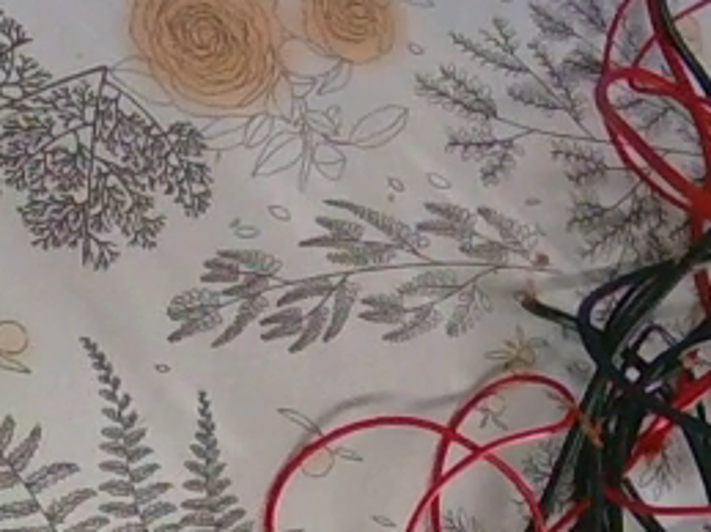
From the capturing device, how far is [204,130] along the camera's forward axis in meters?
0.249

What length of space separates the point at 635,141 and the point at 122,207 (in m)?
0.150

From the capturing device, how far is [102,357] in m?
0.220

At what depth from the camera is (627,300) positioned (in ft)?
0.919

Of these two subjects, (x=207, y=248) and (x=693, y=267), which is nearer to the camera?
(x=207, y=248)

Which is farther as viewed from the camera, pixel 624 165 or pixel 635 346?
pixel 624 165

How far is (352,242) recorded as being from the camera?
0.261 metres

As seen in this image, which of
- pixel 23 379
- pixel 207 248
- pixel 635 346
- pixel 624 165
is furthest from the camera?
pixel 624 165

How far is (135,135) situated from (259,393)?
6.4 centimetres

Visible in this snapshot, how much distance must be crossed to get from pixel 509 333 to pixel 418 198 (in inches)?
1.60

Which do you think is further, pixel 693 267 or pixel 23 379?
pixel 693 267

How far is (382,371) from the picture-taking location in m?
0.255

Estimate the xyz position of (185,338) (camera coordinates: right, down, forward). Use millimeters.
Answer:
(-37, 16, 231)

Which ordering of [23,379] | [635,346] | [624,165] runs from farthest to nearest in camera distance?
[624,165], [635,346], [23,379]

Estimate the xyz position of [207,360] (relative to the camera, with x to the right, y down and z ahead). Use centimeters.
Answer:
(-3.3, 2.1, 23.3)

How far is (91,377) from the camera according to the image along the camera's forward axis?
0.715 ft

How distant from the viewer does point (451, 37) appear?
0.296 m

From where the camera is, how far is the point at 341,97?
0.893 ft

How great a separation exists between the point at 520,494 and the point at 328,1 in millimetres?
132

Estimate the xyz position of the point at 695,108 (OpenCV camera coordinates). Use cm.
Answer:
(9.6, -4.5, 32.7)

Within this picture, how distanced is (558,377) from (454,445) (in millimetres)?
38

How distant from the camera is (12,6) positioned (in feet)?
0.764

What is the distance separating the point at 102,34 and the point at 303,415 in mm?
98
